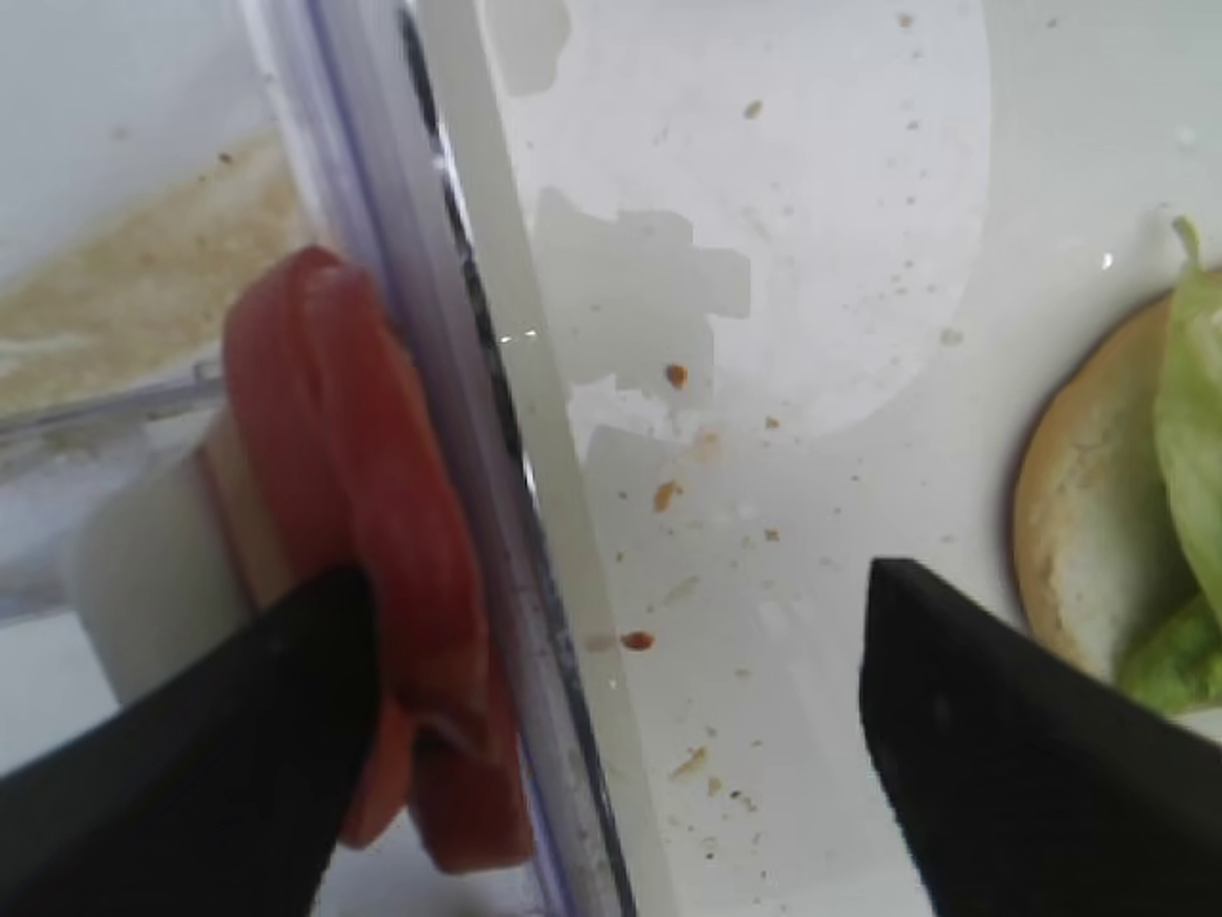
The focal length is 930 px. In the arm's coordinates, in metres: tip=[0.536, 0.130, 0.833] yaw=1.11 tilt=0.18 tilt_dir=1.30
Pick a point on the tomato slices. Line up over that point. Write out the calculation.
Tomato slices: at (424, 554)
Spot straight below the gripper: (567, 477)
Offset right in the image ≈ -0.024 m
Offset up in the image ≈ 0.019 m (measured parallel to the ground, though from here the point appears below the landing spot)
Image right, in the arm's axes = (cos(yaw), sin(yaw)) = (cos(1.11), sin(1.11)) = (0.445, 0.896)
Image up, in the arm's axes = (-sin(yaw), cos(yaw)) = (-0.896, 0.445)
Move = offset right · image right + offset up · image up = -0.024 · (0.445, 0.896) + 0.019 · (-0.896, 0.445) = (-0.028, -0.013) m
Target = tip + move = (0.536, 0.130) + (-0.028, -0.013) = (0.508, 0.117) m
Length of the move = √((-0.028)² + (-0.013)²) = 0.031 m
Lined up already (within 0.02 m)? 0.031 ≥ 0.02, so no
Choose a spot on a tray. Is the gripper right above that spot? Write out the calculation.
Tray: at (802, 287)
Spot straight below the gripper: (567, 477)
Offset right in the image ≈ 0.042 m
Offset up in the image ≈ 0.033 m
Image right, in the arm's axes = (cos(yaw), sin(yaw)) = (cos(1.11), sin(1.11)) = (0.445, 0.896)
Image up, in the arm's axes = (-sin(yaw), cos(yaw)) = (-0.896, 0.445)
Move = offset right · image right + offset up · image up = 0.042 · (0.445, 0.896) + 0.033 · (-0.896, 0.445) = (-0.011, 0.052) m
Target = tip + move = (0.536, 0.130) + (-0.011, 0.052) = (0.525, 0.182) m
Length of the move = √((-0.011)² + 0.052²) = 0.053 m
Lined up (within 0.02 m)? 0.053 ≥ 0.02, so no
